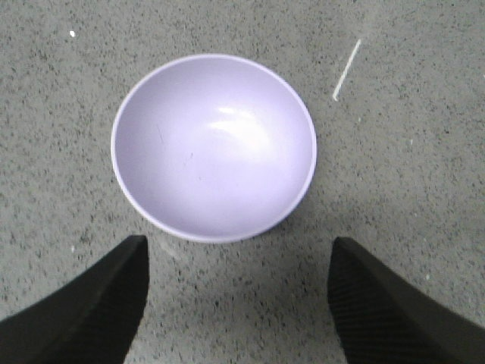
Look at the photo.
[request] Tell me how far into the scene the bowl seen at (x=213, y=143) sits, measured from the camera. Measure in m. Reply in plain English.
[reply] That's 0.295 metres.
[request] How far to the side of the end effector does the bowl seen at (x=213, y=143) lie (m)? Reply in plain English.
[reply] That's 0.020 metres to the left.
